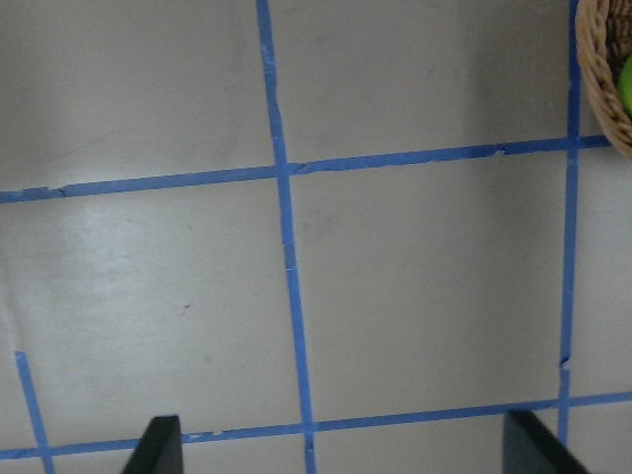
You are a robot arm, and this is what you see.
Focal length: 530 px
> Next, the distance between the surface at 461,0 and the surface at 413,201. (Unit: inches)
6.2 in
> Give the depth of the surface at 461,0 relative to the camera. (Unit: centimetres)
40.4 cm
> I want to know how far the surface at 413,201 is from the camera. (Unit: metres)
0.442 m
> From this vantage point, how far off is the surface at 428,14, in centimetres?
40.5 cm
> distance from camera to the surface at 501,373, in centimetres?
48.8 cm
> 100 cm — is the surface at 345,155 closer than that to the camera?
Yes
